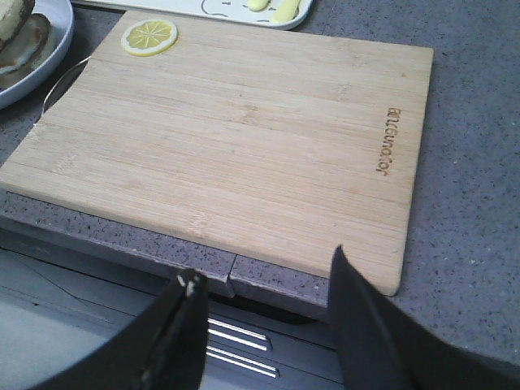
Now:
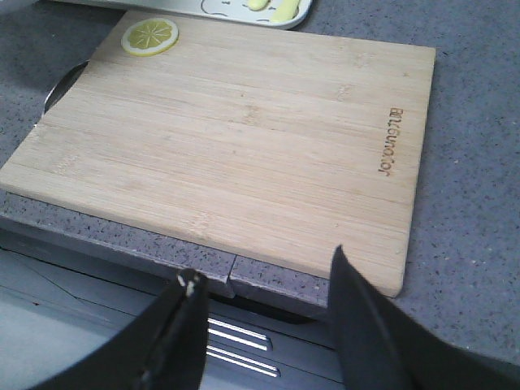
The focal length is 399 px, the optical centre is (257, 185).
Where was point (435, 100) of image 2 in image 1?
[434, 100]
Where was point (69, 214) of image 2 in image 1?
[69, 214]
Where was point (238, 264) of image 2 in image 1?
[238, 264]
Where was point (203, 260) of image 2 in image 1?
[203, 260]
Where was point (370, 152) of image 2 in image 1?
[369, 152]
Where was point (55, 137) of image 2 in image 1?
[55, 137]
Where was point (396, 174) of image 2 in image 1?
[394, 173]
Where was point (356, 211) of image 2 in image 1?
[355, 211]
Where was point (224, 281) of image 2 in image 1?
[224, 281]
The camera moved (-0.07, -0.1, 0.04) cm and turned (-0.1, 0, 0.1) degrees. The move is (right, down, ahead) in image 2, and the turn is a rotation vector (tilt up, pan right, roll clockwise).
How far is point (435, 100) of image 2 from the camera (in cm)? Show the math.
Same point in image 1: (434, 100)
Lens distortion: small
With the camera's turn undone = (434, 100) rotated by (0.1, 0, -0.1) degrees = (434, 99)
Disparity in x = 434 − 435 = -1 px, too small to triangulate
Depth ≈ 35.9 cm
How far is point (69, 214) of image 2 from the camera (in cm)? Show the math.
Same point in image 1: (69, 214)
Lens distortion: small
With the camera's turn undone = (69, 214) rotated by (0.1, 0, -0.1) degrees = (69, 214)
Disparity in x = 69 − 69 = 0 px, too small to triangulate
Depth ≈ 32.4 cm
